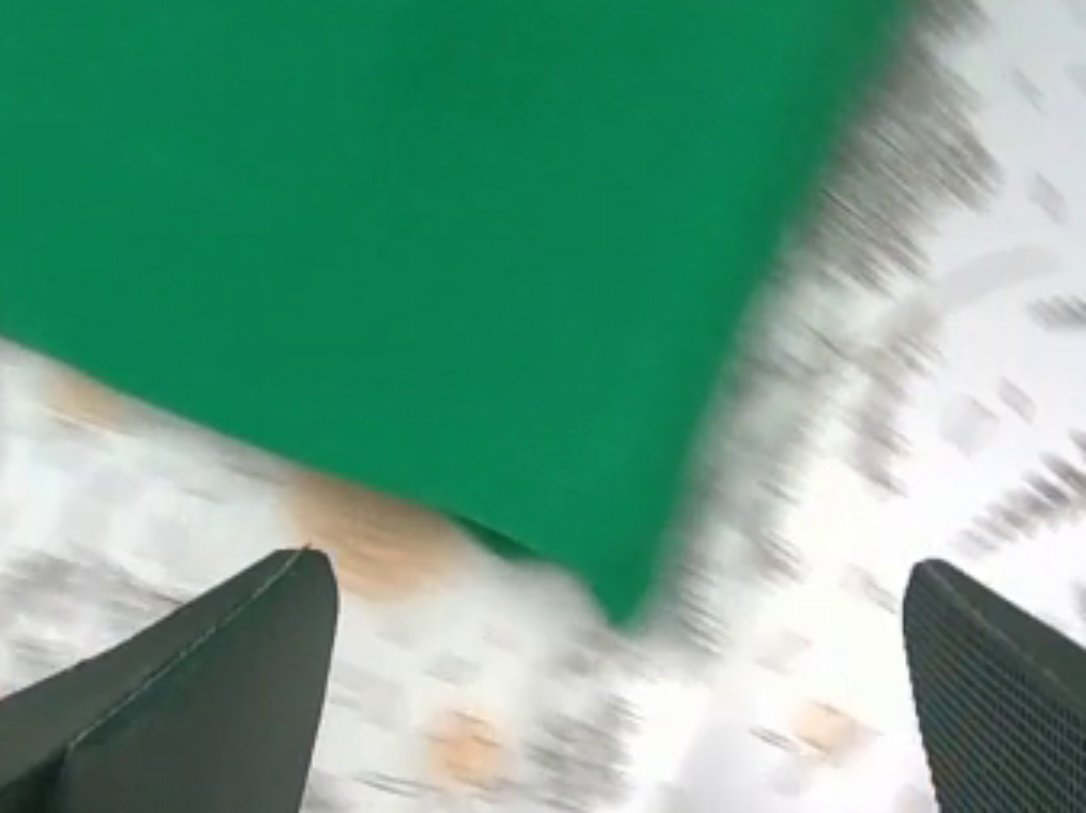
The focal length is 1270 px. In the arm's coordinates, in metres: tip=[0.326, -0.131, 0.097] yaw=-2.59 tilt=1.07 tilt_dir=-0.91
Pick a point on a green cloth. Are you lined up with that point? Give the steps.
Green cloth: pixel (348, 49)
Spot straight below the gripper: (704, 612)
Error right in the picture ≈ -0.072 m
Error up in the picture ≈ 0.114 m
Picture right, in the arm's axes = (cos(yaw), sin(yaw)) = (cos(-2.59), sin(-2.59)) = (-0.852, -0.524)
Picture up, in the arm's axes = (-sin(yaw), cos(yaw)) = (0.524, -0.852)
Move = error right * picture right + error up * picture up = -0.072 * (-0.852, -0.524) + 0.114 * (0.524, -0.852) = (0.121, -0.059) m
Goal = tip + move = (0.326, -0.131) + (0.121, -0.059) = (0.447, -0.190) m
Length of the move = sqrt(0.121^2 + (-0.059)^2) = 0.135 m
Lined up (within 0.02 m)? 0.135 >= 0.02, so no
